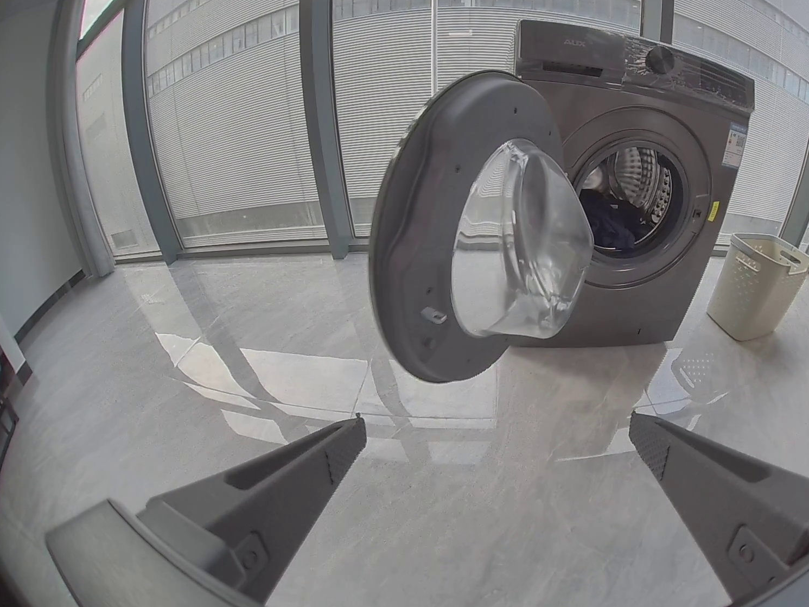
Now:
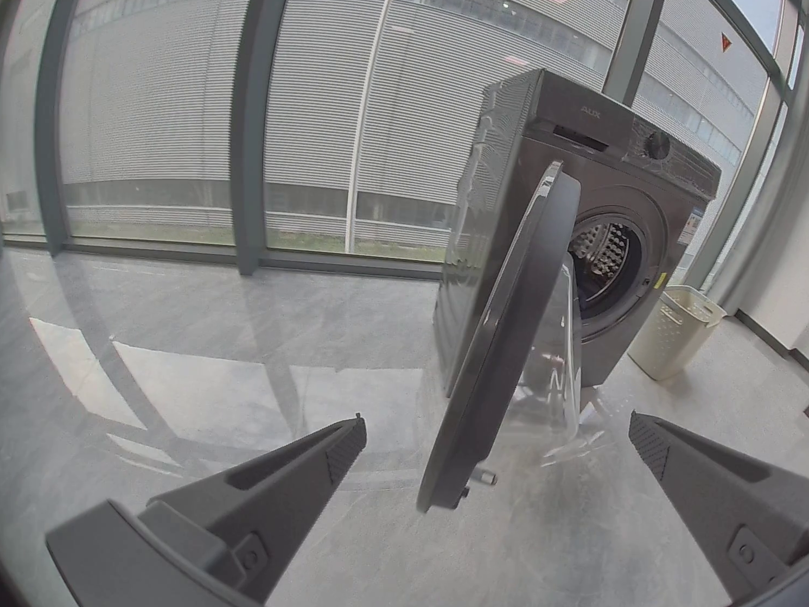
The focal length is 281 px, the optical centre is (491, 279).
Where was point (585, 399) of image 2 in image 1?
[651, 355]
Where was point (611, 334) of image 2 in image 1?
[667, 278]
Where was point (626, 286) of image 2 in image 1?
[674, 221]
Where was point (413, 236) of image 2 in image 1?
hidden
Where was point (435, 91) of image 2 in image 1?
hidden
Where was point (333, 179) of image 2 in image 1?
hidden
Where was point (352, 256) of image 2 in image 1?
hidden
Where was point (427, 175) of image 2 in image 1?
hidden
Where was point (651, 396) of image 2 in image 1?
[731, 357]
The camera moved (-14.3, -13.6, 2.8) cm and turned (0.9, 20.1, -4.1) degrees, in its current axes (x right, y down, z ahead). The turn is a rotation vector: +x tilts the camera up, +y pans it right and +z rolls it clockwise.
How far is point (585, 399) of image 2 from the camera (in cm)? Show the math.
Same point in image 1: (651, 355)
Lens distortion: too large to triangulate
Estimated depth ≈ 91.4 cm
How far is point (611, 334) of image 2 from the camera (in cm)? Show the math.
Same point in image 1: (667, 278)
Lens distortion: too large to triangulate
Estimated depth ≈ 81.1 cm
